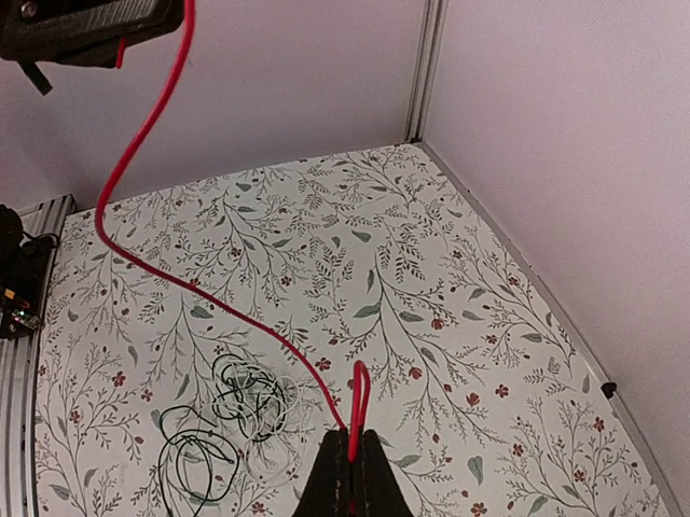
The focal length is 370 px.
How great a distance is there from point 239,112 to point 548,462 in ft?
2.32

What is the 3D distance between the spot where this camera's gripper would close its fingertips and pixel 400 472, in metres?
0.29

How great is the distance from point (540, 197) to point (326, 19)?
0.45 metres

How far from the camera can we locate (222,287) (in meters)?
0.46

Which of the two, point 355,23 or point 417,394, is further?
point 355,23

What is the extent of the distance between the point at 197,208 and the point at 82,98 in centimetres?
29.4

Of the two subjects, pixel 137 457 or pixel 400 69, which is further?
pixel 400 69

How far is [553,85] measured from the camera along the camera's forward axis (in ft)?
1.32

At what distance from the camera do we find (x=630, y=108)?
0.31m

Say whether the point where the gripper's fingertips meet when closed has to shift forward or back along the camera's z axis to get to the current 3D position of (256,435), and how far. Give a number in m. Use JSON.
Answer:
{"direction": "forward", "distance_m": 0.249}

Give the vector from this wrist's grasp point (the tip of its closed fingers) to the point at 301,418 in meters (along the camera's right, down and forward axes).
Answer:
(-0.048, 0.117, 0.265)

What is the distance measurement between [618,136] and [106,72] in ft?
2.44

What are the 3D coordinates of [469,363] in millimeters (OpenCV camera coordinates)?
(147, 127, 409)

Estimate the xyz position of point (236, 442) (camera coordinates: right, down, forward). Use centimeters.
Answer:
(-11.3, 19.2, 33.6)

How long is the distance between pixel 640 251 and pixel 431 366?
29.2 centimetres

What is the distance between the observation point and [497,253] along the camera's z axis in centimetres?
52.9

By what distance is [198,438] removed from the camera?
1.073 feet

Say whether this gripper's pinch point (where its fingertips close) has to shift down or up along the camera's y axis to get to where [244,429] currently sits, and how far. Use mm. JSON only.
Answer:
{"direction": "down", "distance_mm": 128}

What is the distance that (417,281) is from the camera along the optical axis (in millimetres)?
487

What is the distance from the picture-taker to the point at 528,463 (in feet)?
1.07

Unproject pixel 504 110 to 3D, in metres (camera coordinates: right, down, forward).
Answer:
(0.247, -0.229, 0.509)

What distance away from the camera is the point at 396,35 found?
1.939 feet

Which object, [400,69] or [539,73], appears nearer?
[539,73]

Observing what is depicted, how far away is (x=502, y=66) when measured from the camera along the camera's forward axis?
0.48 metres

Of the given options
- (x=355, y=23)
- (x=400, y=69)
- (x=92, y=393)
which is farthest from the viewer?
(x=400, y=69)

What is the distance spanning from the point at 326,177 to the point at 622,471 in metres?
0.63

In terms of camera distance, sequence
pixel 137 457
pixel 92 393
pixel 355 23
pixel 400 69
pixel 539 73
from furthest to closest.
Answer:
pixel 400 69, pixel 355 23, pixel 539 73, pixel 92 393, pixel 137 457
